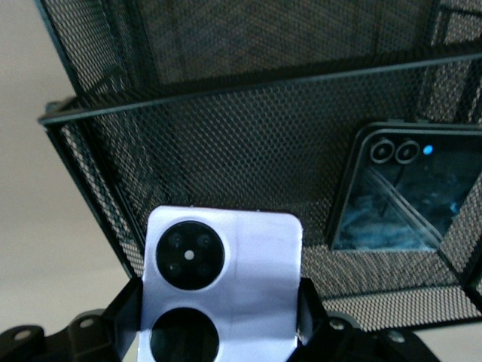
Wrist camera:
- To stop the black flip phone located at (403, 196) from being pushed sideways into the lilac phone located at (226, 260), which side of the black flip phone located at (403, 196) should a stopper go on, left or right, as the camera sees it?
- left
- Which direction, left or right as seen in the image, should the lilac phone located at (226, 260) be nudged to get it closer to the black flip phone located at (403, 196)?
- right
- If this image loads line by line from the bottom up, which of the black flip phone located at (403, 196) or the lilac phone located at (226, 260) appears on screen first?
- the lilac phone
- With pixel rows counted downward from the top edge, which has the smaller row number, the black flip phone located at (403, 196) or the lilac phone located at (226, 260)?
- the black flip phone
